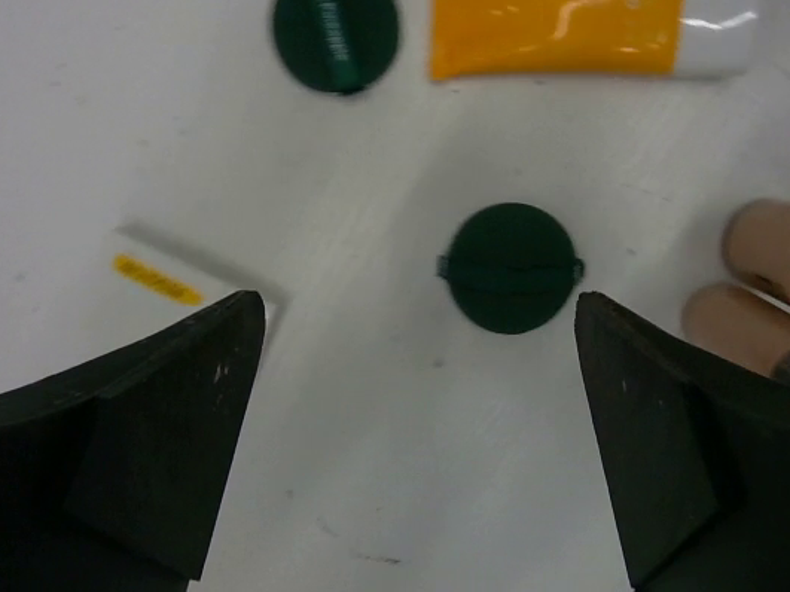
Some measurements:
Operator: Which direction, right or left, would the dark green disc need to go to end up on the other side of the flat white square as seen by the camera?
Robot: left
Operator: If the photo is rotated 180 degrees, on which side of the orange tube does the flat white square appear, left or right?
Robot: right
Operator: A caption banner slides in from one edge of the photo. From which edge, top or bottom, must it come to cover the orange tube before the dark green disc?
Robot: top
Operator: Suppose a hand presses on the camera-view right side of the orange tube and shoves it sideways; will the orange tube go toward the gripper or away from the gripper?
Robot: toward the gripper
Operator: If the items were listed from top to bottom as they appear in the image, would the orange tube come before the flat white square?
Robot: yes
